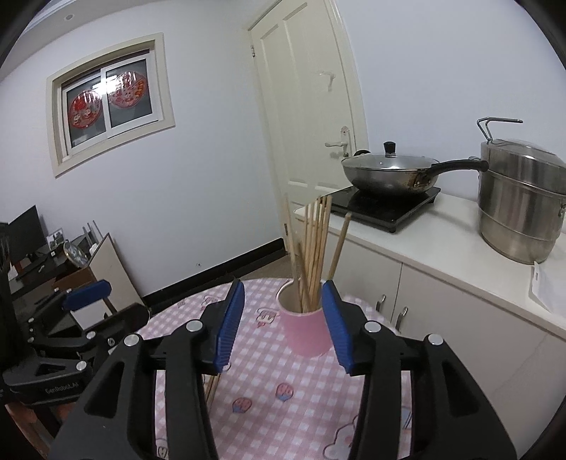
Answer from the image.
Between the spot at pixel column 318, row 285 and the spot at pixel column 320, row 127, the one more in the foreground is the spot at pixel column 318, row 285.
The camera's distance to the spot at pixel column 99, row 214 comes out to 118.3 cm.
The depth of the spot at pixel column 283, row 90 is 124.5 cm.
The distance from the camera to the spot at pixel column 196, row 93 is 130.8 cm.
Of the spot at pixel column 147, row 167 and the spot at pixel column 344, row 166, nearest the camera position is the spot at pixel column 344, row 166.
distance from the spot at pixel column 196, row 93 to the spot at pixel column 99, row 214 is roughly 114.7 cm
